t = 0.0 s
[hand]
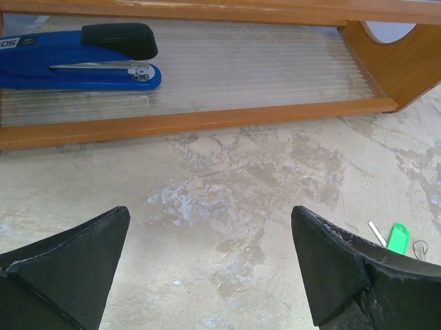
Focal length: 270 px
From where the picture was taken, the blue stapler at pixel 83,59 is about 25.3 centimetres away.
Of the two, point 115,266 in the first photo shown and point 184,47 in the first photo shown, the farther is point 184,47 in the first photo shown.
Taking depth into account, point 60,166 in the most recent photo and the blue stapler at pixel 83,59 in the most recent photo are 10.4 centimetres apart.
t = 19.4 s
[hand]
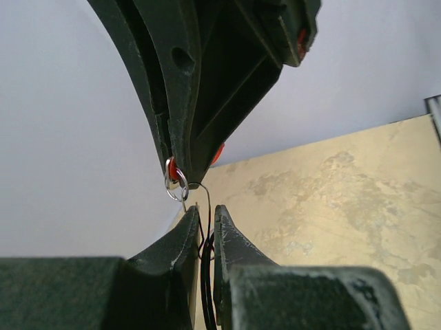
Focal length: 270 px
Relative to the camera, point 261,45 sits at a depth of 10.3 centimetres.
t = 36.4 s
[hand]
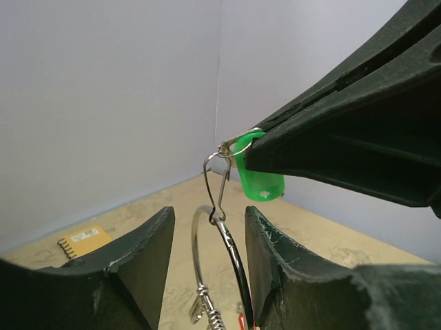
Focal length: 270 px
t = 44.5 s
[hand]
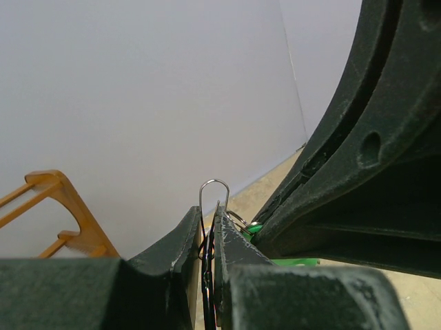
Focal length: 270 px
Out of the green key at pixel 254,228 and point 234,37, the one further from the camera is point 234,37.
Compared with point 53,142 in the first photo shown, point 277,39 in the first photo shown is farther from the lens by 15.9 centimetres.
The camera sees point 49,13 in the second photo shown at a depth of 71.0 centimetres.
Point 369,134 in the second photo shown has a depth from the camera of 66.9 centimetres.
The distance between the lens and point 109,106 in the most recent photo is 57.4 centimetres.
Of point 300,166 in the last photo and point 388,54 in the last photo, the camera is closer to point 388,54 in the last photo.
